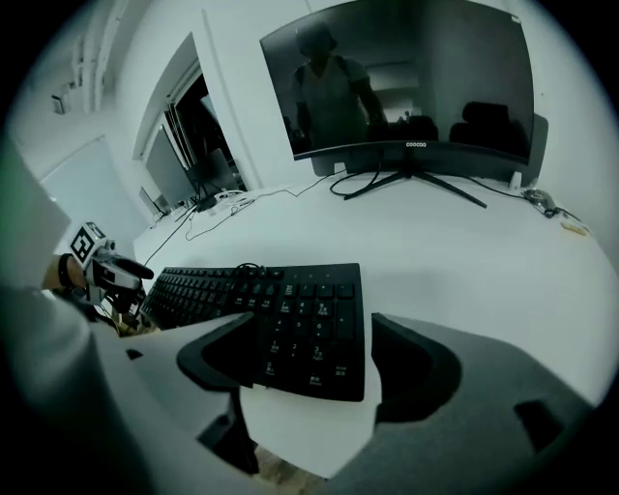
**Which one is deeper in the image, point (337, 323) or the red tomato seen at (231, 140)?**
not visible

